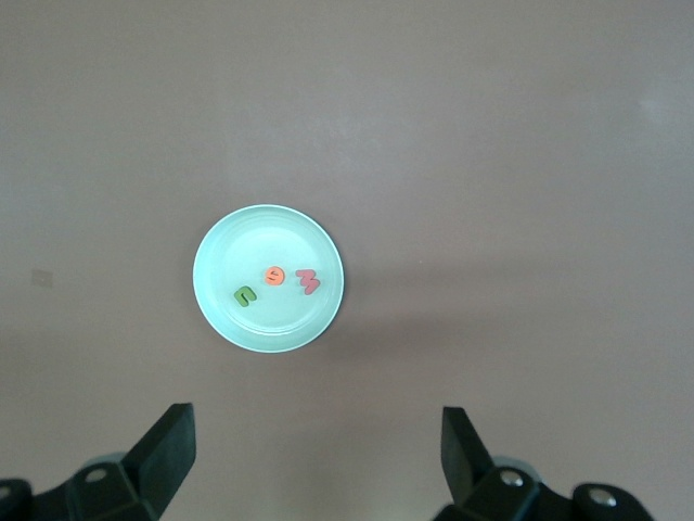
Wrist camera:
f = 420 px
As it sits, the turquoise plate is 0.8 inches tall.
